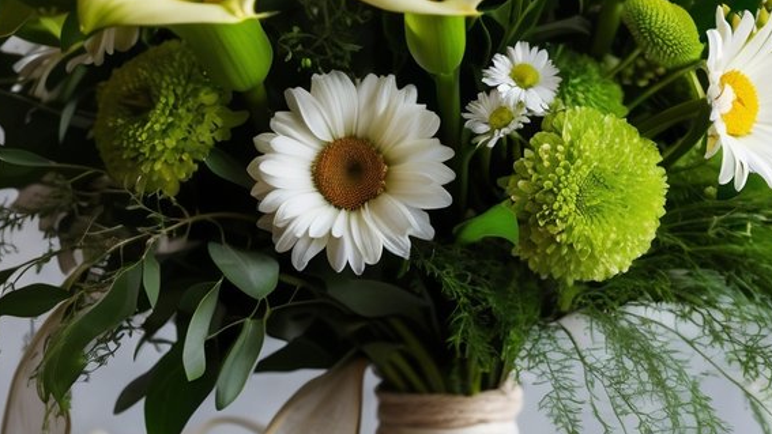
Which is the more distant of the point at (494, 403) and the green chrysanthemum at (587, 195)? point at (494, 403)
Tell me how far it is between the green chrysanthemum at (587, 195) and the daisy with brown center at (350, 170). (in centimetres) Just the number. 7.3
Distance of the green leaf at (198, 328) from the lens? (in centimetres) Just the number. 62.4
